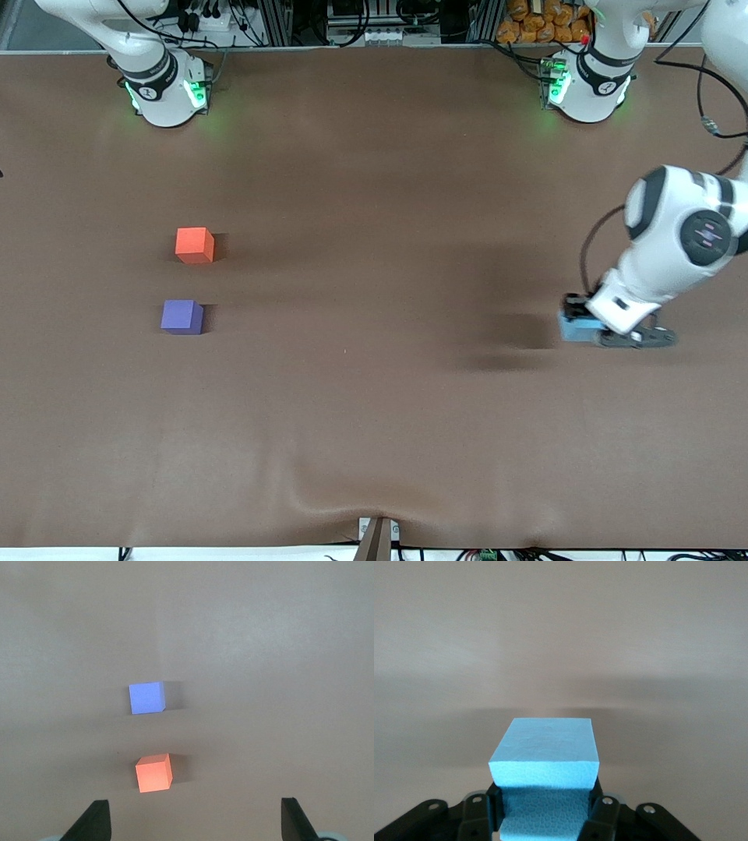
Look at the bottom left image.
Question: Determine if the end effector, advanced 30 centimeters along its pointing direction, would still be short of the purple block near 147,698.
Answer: Yes

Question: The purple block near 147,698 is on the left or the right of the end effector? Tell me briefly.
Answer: For the purple block near 147,698, it's left.

